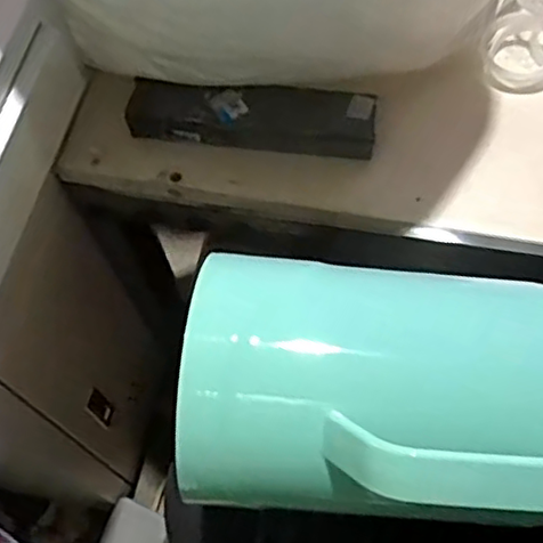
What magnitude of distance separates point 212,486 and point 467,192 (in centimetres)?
33.2

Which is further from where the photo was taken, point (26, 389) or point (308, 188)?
point (26, 389)

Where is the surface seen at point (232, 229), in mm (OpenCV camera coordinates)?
(-33, -36, 631)

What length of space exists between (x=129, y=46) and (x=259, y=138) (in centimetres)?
11.9

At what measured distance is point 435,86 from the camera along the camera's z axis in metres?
0.60

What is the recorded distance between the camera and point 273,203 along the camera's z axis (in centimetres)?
57.6

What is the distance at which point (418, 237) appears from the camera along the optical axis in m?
0.56

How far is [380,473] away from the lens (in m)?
0.29

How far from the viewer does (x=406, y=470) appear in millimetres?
289

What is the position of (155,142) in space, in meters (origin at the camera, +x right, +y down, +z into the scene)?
(-0.093, -0.105, 0.598)

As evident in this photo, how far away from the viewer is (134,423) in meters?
0.88

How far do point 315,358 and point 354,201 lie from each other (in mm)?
230

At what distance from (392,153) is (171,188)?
179 mm

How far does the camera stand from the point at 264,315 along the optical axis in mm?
374

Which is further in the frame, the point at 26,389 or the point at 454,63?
the point at 26,389

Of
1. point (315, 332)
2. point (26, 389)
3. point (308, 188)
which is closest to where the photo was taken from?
point (315, 332)

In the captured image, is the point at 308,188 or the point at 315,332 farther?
the point at 308,188

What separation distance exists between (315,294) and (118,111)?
30.9cm

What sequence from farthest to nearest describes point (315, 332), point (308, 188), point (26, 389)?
1. point (26, 389)
2. point (308, 188)
3. point (315, 332)

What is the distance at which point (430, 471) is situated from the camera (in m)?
0.29

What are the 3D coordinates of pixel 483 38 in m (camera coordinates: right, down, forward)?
(0.190, -0.209, 0.642)

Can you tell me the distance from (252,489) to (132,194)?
30.8cm

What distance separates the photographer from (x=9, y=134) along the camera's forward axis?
19.95 inches
